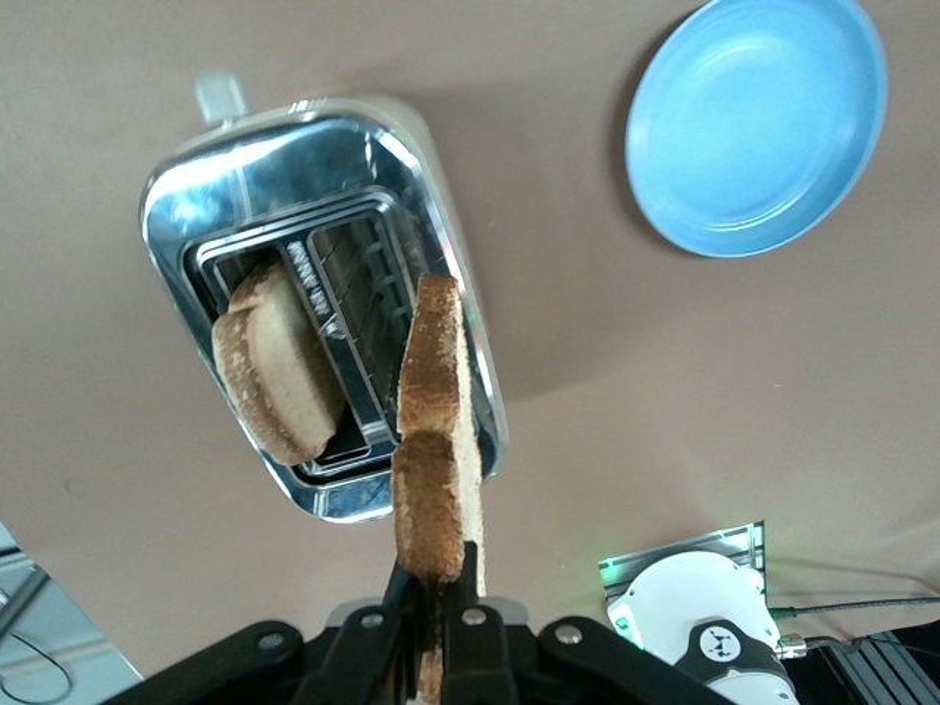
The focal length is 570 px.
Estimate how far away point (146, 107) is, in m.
0.418
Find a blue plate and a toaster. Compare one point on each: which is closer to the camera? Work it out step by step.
Blue plate: pixel (757, 124), depth ~ 44.8 cm
Toaster: pixel (442, 221), depth ~ 29.7 cm
Depths: 29.7 < 44.8
Closer to the camera: toaster
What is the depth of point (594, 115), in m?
0.443
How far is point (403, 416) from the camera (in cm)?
15.0
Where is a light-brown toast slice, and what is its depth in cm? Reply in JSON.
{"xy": [436, 426], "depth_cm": 14.8}
